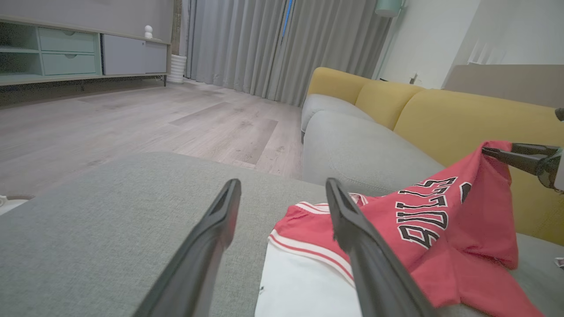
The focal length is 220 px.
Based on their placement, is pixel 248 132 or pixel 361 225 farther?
pixel 248 132

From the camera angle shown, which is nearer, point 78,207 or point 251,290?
point 251,290

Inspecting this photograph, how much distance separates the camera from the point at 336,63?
10.910 feet

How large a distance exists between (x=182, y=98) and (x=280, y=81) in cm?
173.8

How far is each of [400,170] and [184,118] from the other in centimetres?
161.7

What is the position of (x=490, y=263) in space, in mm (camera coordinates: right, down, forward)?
(295, 134, 288)

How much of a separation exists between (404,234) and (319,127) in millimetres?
907

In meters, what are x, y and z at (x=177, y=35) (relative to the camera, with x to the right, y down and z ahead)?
(-1.359, -1.731, 2.742)

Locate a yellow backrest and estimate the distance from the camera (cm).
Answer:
(462, 119), 94.4 cm

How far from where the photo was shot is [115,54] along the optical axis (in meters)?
1.753

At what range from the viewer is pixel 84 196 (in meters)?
0.259

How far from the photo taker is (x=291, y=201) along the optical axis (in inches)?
13.29

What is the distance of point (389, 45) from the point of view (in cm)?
292.3

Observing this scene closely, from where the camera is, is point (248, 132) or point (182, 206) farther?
point (248, 132)

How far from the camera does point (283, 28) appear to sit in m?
3.201

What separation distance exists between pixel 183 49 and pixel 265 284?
3.966 metres

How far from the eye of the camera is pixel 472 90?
131.7 cm

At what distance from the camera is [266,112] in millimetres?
2618
